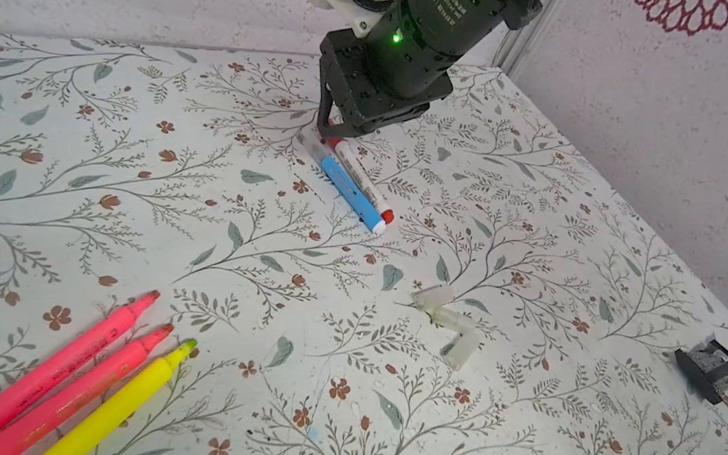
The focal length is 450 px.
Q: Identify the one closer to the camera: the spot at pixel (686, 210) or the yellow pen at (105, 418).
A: the yellow pen at (105, 418)
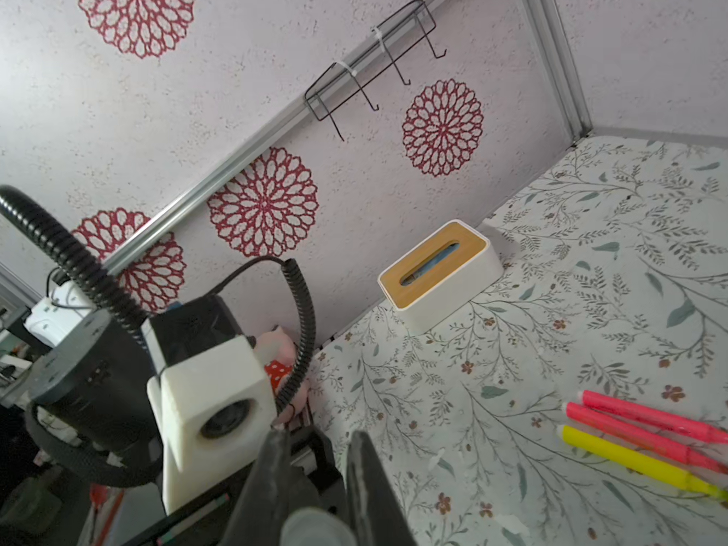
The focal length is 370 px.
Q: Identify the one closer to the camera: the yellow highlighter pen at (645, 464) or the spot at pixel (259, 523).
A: the spot at pixel (259, 523)
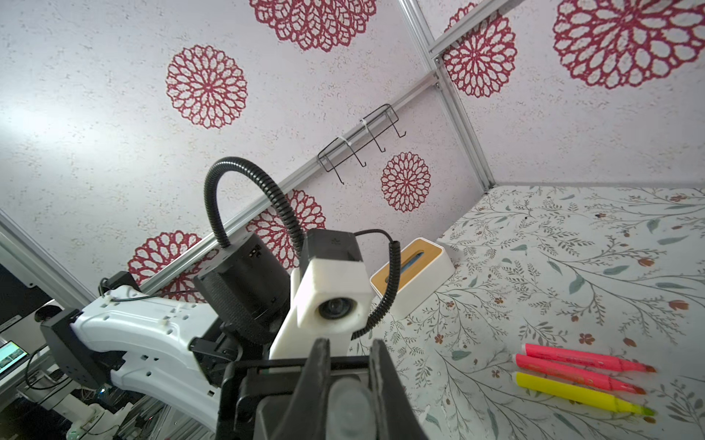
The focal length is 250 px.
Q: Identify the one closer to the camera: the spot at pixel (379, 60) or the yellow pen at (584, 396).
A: the yellow pen at (584, 396)
